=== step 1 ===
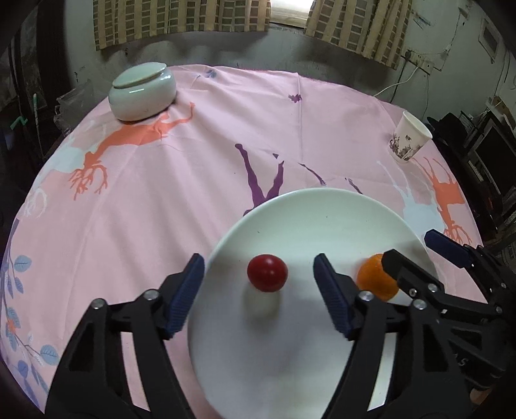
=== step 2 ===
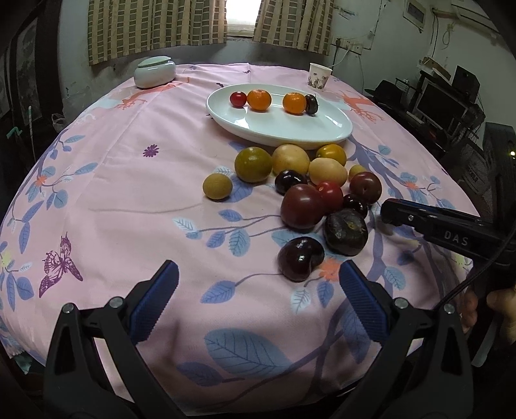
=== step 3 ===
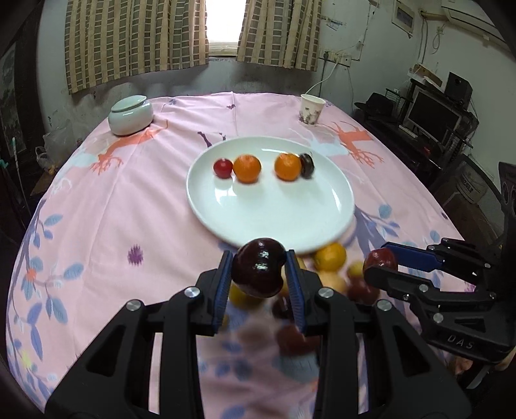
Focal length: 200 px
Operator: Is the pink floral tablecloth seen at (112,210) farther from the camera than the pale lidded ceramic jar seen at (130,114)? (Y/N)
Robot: N.
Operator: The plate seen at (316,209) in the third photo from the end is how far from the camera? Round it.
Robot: 0.19 m.
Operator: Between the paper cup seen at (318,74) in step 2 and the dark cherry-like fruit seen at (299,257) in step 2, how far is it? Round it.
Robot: 0.57 m.
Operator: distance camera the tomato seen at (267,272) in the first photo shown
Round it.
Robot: 0.14 m.
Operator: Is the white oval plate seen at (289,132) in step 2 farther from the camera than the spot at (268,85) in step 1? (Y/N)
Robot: N.
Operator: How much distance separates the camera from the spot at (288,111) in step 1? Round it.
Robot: 0.33 m.
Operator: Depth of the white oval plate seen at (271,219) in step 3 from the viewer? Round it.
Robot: 0.27 m.
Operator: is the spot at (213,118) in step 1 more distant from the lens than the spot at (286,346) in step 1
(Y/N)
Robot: Y.
